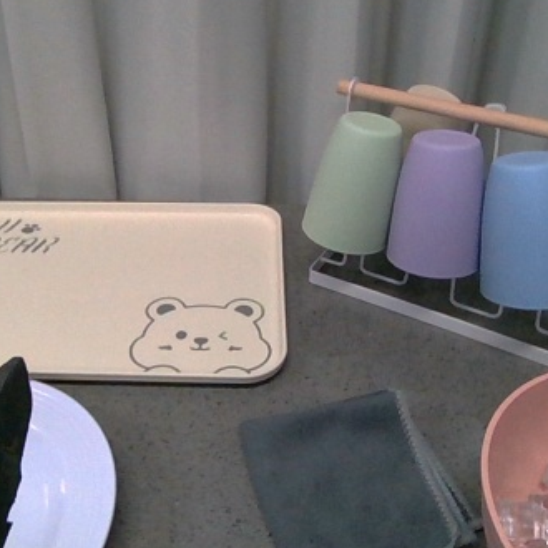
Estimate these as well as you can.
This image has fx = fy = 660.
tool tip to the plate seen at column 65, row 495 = 35.5 cm
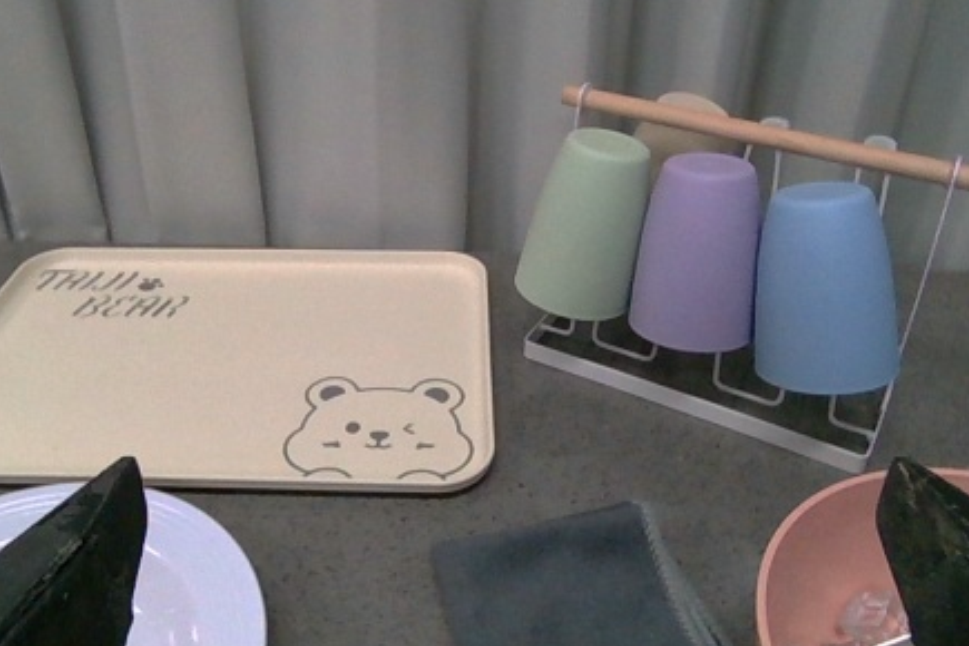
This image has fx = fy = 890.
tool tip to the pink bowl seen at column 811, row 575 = 34.8 cm
